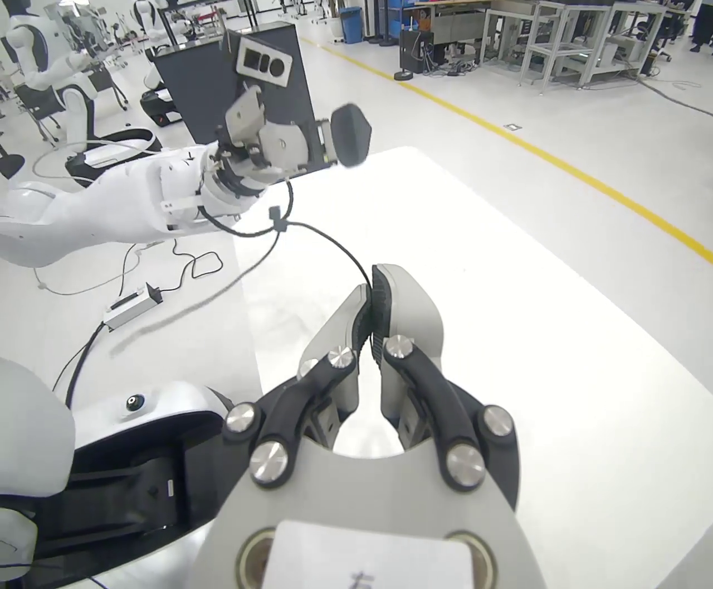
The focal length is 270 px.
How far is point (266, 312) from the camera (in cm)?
49.9
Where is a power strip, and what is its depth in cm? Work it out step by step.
Pixel: (134, 303)
Edges: (102, 323), (159, 289)
Size in the image = √((159 − 102)² + (323 − 289)²) = 66 px
True size ≈ 36.3 cm
Distance from the camera = focal length × true size / size in the image = 270 × 36.3 / 66 = 148.5 cm
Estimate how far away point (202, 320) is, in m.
1.33
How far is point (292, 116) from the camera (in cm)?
169.8
